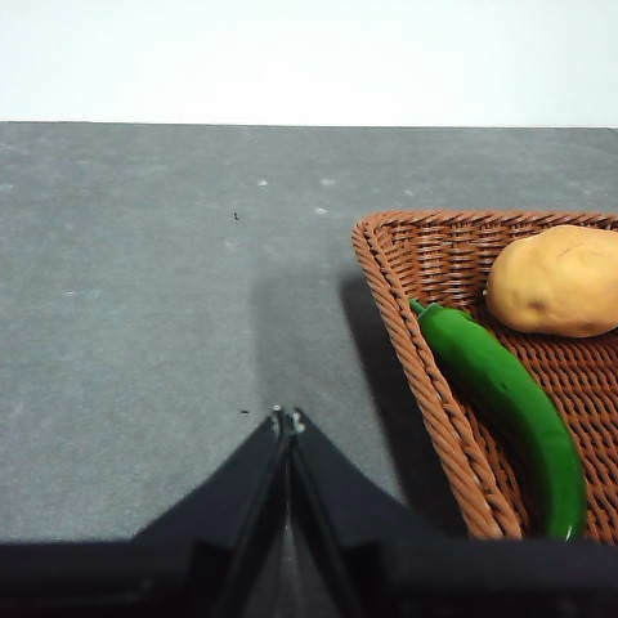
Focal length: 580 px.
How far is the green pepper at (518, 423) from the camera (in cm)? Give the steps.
Actual size ≈ 12.5 cm
Opposite edges: (451, 309), (583, 531)
Size in pixels = √((583 − 451)² + (531 − 309)²) = 258 px
Distance = focal length × actual size / size in pixels = 580 × 12.5 / 258 = 28.1 cm
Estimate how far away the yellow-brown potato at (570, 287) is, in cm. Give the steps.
Actual size ≈ 6.3 cm
Opposite edges: (566, 334), (577, 227)
Size in pixels = √((577 − 566)² + (334 − 227)²) = 108 px
Distance = focal length × actual size / size in pixels = 580 × 6.3 / 108 = 33.8 cm
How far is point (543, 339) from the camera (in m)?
0.346
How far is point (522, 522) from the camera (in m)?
0.240
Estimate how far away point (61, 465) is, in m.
0.265
